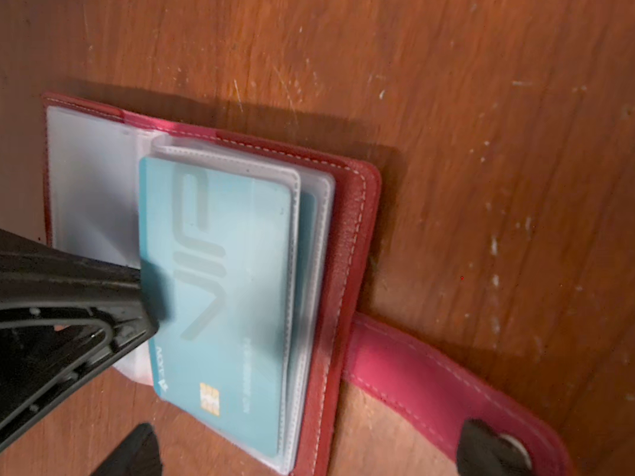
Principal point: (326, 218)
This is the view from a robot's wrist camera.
Please provide the camera-relative position of the teal credit card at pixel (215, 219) as an (x, y, z) triple in cm, using the convention x right, y down, z forward.

-2.6, 0.1, 11.0

